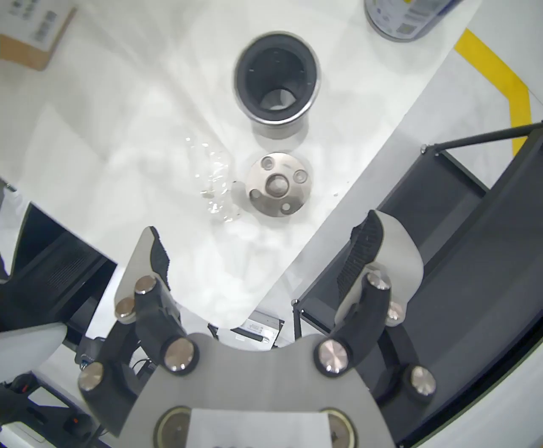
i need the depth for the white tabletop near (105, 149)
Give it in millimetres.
208

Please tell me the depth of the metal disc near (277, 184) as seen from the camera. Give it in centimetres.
17.6

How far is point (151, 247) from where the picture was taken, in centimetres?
9.9

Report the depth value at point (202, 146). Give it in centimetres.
19.7

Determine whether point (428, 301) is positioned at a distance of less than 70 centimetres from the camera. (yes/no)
Yes

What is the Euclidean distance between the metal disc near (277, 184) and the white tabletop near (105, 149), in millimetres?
188

